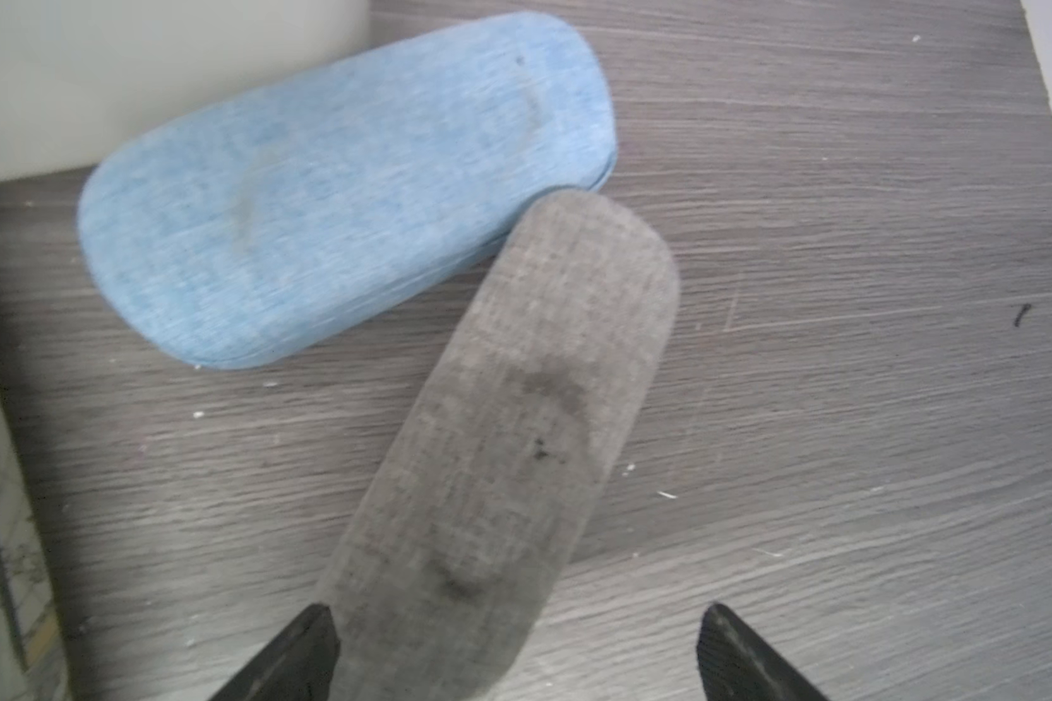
Give me a length estimate for the blue case near <270, 219>. In millimetres, please. Return JSON.
=> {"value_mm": 146}
Find the depth of the blue case near <270, 219>. In millimetres, please. Return JSON.
=> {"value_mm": 107}
